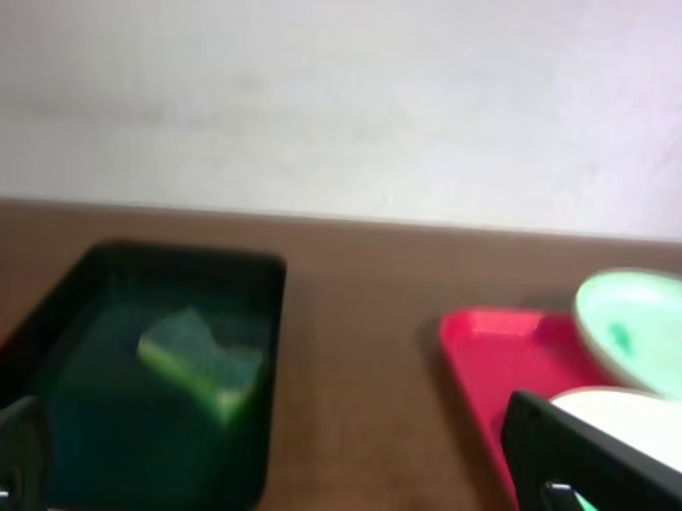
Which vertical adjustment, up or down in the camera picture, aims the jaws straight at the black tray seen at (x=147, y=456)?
down
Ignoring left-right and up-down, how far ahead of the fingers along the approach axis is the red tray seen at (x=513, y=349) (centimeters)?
about 25.9 centimetres
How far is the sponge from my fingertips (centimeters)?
about 27.2 centimetres
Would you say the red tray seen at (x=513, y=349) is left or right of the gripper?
right
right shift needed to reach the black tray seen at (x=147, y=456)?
no
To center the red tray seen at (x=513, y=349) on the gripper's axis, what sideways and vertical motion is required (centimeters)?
20.6 centimetres right / 18.1 centimetres down
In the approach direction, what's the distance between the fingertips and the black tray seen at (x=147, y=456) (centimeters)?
about 13.1 centimetres
